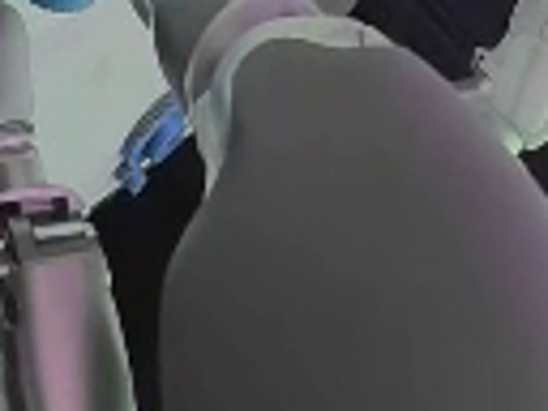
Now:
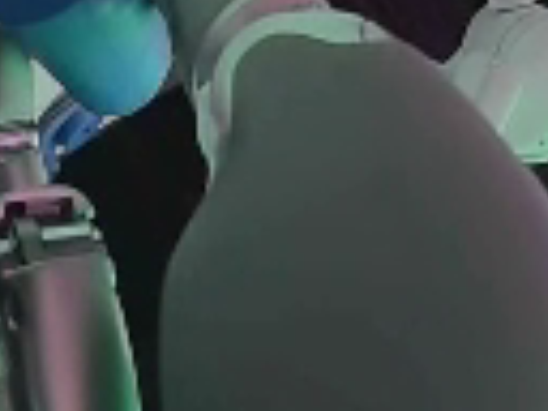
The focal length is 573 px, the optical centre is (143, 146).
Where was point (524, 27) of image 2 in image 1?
out of view
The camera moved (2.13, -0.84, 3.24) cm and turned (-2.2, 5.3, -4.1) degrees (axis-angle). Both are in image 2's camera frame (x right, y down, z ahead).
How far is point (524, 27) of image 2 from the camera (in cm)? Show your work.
Match in image 1: out of view, so can't triangulate
Depth: about 32.6 cm
